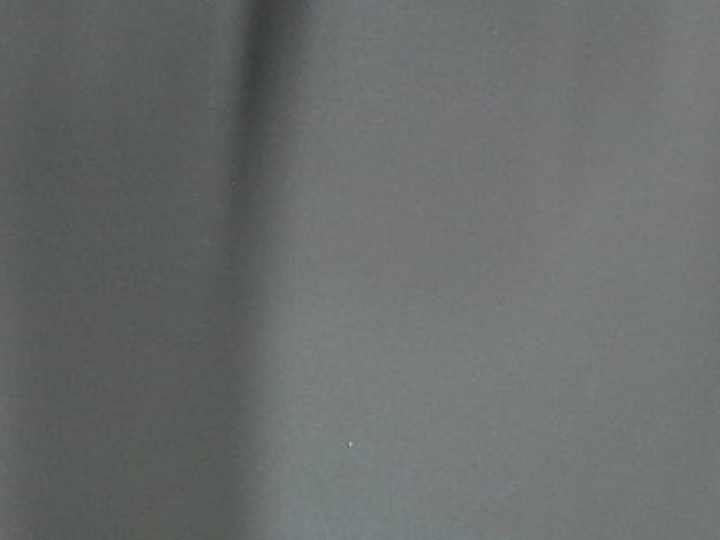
Guess how far the surface at (93,467) is from the lens.
1) 0.217 m 2) 0.327 m 3) 0.144 m 4) 0.095 m
-> 2) 0.327 m
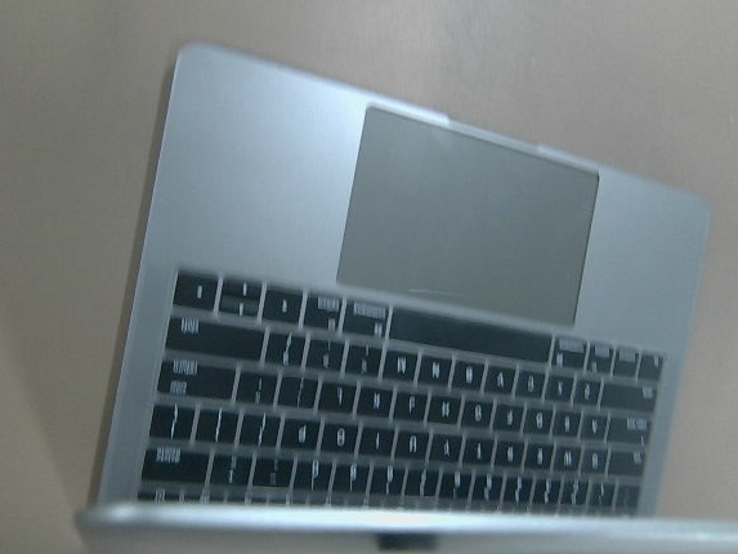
Guess how far the surface at (420,483) is from the lens.
1) 0.643 m 2) 0.297 m 3) 3.018 m 4) 1.393 m
-> 2) 0.297 m
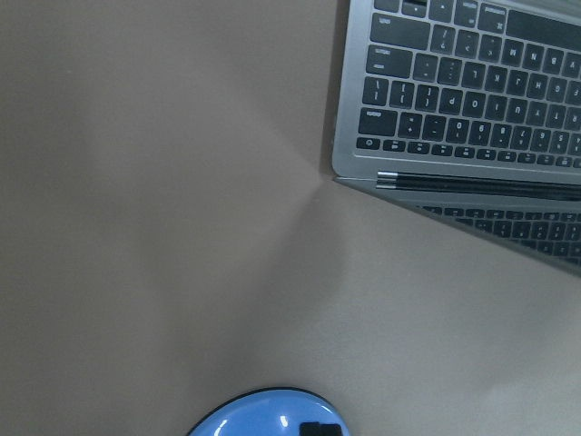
Guess how far the surface at (339,311) is from the lens.
1) 0.304 m 2) 0.145 m
-> 1) 0.304 m
